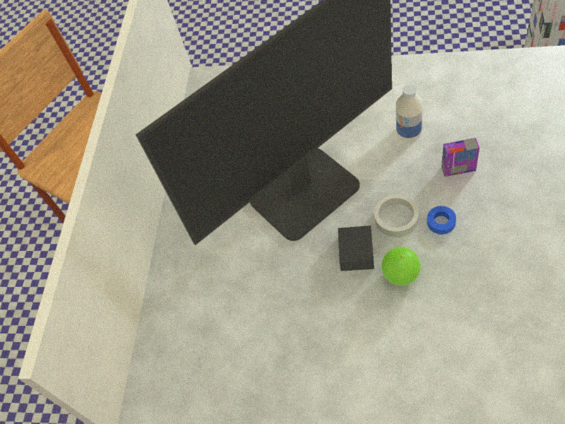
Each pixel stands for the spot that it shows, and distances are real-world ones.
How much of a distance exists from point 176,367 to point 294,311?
10.50 inches

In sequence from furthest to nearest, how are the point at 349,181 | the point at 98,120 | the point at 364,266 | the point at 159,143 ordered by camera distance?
the point at 349,181, the point at 364,266, the point at 98,120, the point at 159,143

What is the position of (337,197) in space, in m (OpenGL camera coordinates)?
(0.124, 0.033, -1.491)

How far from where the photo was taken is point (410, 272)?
4.294ft

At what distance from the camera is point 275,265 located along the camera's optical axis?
1.433 m

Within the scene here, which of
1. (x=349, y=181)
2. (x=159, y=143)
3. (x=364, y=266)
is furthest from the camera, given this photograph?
(x=349, y=181)

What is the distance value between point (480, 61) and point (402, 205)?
0.475 meters

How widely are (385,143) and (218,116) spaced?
0.545 metres

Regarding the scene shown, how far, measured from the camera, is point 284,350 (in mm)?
1324

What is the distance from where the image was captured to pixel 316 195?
59.16 inches

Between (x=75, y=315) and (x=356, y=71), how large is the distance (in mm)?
724

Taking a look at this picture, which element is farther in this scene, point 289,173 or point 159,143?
point 289,173

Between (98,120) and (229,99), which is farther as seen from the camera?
(98,120)

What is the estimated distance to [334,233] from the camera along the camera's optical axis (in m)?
1.453

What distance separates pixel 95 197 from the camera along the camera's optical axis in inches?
47.97

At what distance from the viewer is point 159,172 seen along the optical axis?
3.738 ft

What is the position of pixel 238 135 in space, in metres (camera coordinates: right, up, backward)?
(-0.082, 0.142, -1.222)

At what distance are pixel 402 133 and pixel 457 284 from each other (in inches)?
15.40

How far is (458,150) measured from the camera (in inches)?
55.81

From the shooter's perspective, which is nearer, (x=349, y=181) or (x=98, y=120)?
(x=98, y=120)

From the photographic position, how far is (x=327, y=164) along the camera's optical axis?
1546 millimetres

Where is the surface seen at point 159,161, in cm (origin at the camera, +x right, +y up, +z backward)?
(-20.9, 8.6, -112.2)

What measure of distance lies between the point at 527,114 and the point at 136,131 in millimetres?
903
